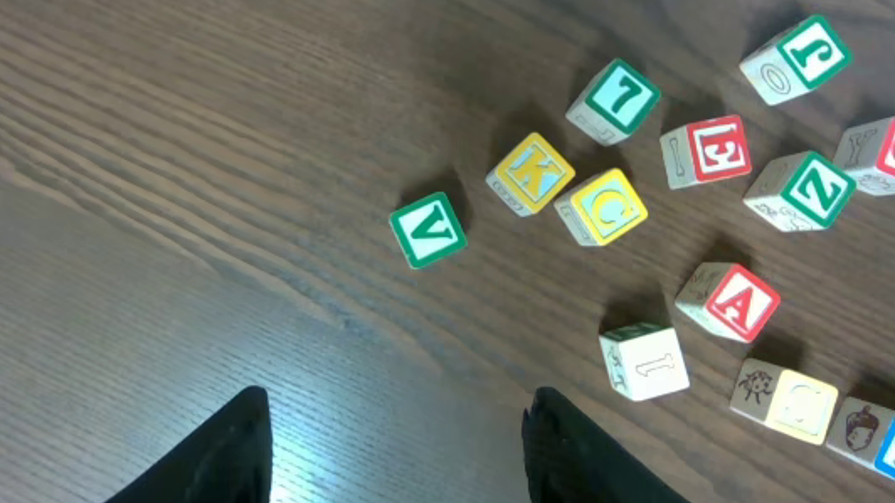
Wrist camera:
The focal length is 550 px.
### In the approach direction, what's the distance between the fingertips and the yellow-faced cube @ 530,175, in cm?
approx. 18.4 centimeters

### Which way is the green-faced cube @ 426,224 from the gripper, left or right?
right

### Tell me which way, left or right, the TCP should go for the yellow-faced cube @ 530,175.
right

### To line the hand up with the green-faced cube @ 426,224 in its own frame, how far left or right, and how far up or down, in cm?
right 1.6 centimeters, down 4.6 centimeters

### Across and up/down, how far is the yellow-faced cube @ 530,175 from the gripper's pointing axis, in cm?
right 6.8 centimeters, down 2.5 centimeters

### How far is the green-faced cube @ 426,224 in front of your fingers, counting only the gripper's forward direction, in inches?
approx. 6.7 inches

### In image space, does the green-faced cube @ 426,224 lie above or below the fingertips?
above

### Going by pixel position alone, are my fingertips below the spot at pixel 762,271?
yes

